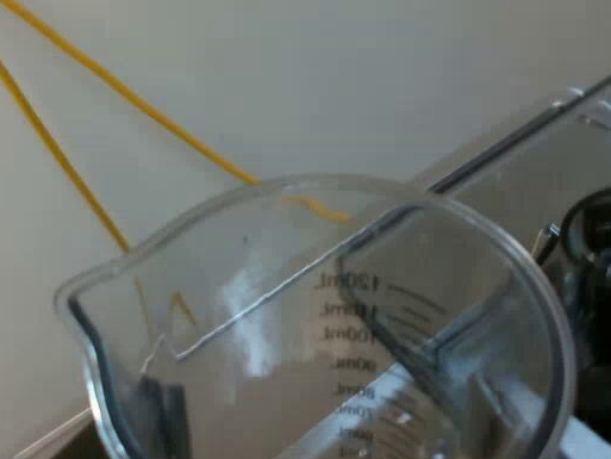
Prompt: Compare the depth of point (86, 235) and point (502, 73). Which is farther?
1: point (502, 73)
2: point (86, 235)
Response: 1

Prompt: What's the camera's distance to point (475, 88)?
1: 116.1cm
2: 184.6cm
Response: 1

Prompt: Guess how far point (477, 74) is from the lens.
1: 175.1cm
2: 115.1cm
Response: 2

Prompt: distance camera point (182, 67)
1: 96.9cm
2: 182.6cm
Response: 1

Prompt: Compute the norm of the vector from point (182, 67) to point (316, 107).
1: 61.7cm
2: 106.2cm
3: 20.8cm
4: 35.8cm
Response: 3

